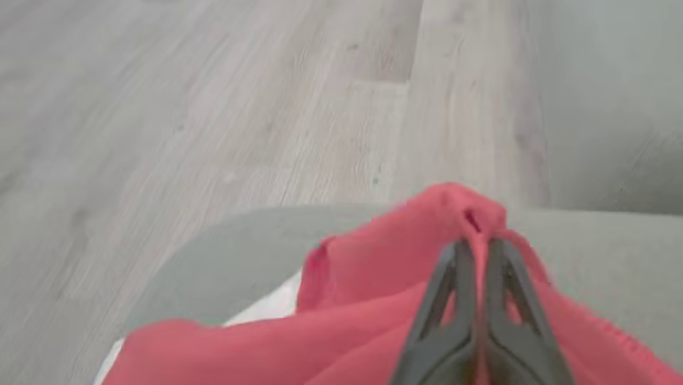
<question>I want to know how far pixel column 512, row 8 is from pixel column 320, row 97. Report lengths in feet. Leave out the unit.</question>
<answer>2.2</answer>
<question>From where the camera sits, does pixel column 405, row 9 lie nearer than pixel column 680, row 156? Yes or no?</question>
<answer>no</answer>
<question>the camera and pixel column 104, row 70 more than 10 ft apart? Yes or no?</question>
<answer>no</answer>
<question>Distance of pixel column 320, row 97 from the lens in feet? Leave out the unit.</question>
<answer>3.9</answer>
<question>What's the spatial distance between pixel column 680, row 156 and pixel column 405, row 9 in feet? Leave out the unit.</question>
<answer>3.5</answer>
